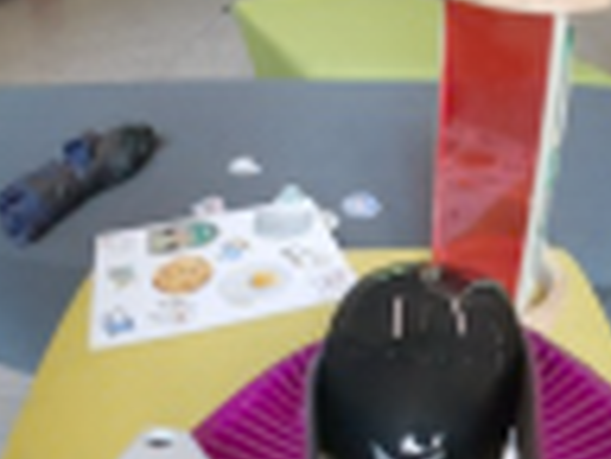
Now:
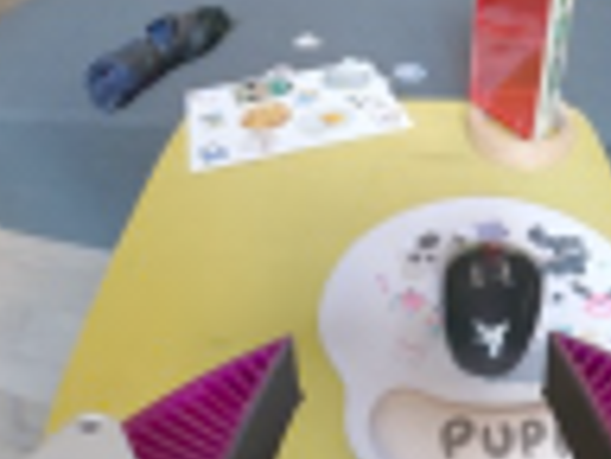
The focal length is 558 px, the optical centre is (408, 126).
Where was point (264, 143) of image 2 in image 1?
[177, 313]
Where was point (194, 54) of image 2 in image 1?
[115, 180]
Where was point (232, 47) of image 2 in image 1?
[160, 172]
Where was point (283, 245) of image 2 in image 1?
hidden
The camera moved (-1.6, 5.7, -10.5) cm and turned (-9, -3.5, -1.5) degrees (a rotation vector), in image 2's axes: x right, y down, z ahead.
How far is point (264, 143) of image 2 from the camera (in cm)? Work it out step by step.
In image 1: (177, 313)
Lens distortion: too large to triangulate
Depth by eye ≈ 50.1 cm
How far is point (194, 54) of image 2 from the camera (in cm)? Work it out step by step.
In image 1: (115, 180)
Lens distortion: too large to triangulate
Depth by eye ≈ 72.6 cm
